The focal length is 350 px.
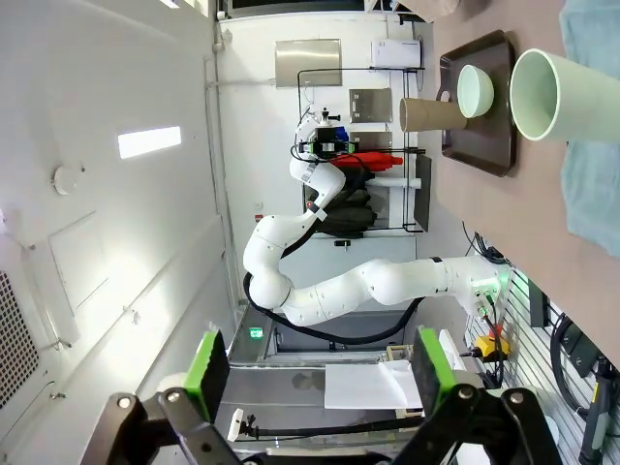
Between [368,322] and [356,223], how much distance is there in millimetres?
1271

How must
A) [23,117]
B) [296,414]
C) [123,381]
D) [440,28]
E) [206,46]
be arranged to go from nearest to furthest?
[440,28], [23,117], [123,381], [296,414], [206,46]

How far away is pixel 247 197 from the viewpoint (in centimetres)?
447.4

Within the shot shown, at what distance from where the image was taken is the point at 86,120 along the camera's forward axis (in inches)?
72.17

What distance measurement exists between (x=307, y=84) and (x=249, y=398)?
3.515m

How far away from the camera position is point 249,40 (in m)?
3.731

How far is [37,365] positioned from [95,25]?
7.047 feet

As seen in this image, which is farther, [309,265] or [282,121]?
[309,265]

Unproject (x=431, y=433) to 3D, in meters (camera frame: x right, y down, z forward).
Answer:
(0.031, 0.050, 0.079)

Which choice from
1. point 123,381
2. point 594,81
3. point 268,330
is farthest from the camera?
point 268,330

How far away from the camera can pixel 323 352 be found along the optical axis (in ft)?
14.486

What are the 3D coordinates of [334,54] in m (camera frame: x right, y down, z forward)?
(0.233, -2.144, 3.687)

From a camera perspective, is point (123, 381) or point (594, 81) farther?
point (123, 381)

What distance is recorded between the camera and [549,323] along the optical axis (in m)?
0.661

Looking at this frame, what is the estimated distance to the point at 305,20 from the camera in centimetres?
356.6

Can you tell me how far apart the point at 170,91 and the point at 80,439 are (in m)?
2.952

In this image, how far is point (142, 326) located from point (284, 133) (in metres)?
2.747

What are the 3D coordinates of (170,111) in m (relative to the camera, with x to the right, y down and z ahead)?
(-1.349, -1.196, 2.951)

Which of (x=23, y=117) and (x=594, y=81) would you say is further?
(x=23, y=117)

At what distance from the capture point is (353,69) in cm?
372.5

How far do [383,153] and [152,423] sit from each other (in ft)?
13.540

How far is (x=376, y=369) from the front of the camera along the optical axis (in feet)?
4.368

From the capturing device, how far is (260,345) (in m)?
4.402
